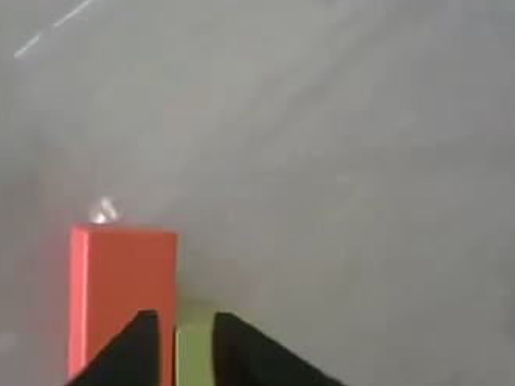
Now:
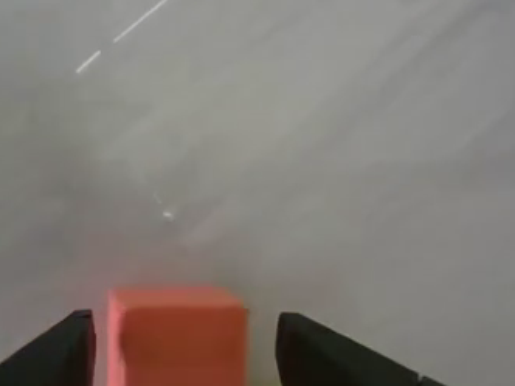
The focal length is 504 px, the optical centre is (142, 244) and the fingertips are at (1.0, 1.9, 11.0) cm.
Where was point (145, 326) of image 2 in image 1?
[100, 247]
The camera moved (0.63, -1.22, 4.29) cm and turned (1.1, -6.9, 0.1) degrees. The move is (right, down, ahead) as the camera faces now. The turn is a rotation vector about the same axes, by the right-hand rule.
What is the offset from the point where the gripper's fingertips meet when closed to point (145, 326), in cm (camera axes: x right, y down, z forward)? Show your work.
In image 1: (100, 247)
Lens distortion: small
Without the rotation = (100, 247) rotated by (-1.1, 6.9, -0.1) degrees = (161, 257)
Shift in y = 257 - 326 = -69 px
Pixels from centre = 257 - 244 = 13 px
Depth = (focal length * move down - pixels from centre * move ahead) / shift = (504 * (-1.22) - 13 * 4.29) / (-69) = (-614.88 - 55.77) / (-69) = -670.65 / (-69) = 9.7 cm
Right of the camera = (x - centre x) * depth / focal length = (145 - 142) * 9.7 / 504 = 0.1 cm
Down from the camera = (y - centre y) * depth / focal length = (326 - 244) * 9.7 / 504 = 1.6 cm
Offset = (right, down, depth) - fingertips = (0.1, 1.6, 9.7) - (1.0, 1.9, 11.0) = (-0.9, -0.3, -1.3) cm
Is that point where the fingertips would close? yes
